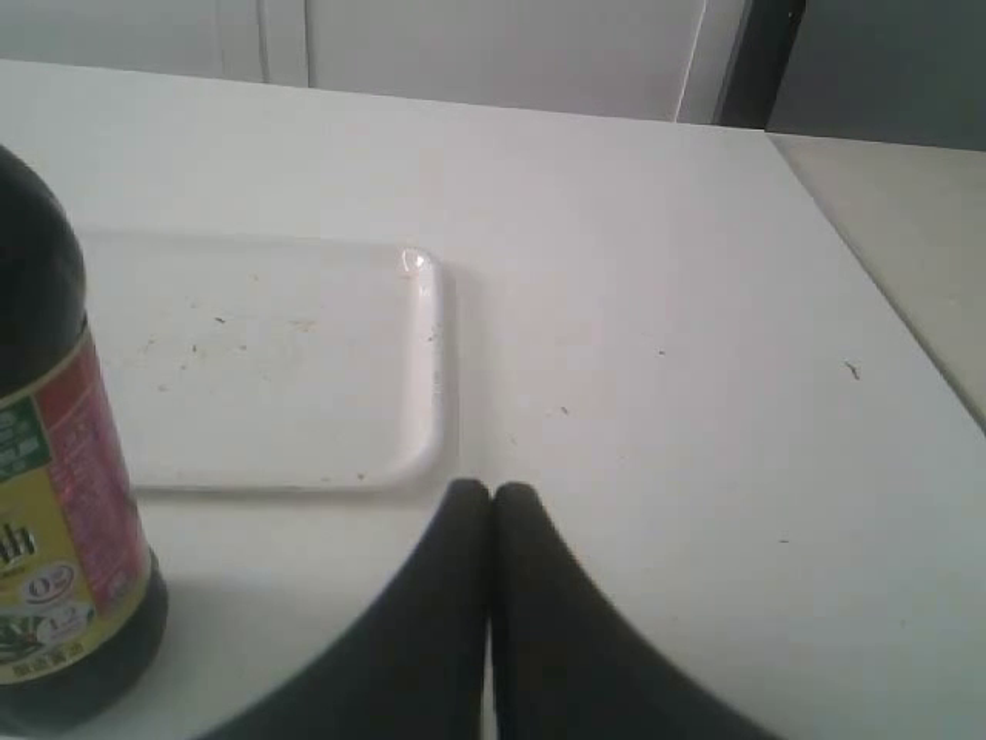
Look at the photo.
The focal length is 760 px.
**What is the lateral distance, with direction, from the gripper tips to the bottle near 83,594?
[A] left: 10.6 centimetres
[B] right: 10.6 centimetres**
A

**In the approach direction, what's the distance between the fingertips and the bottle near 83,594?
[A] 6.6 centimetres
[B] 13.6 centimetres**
A

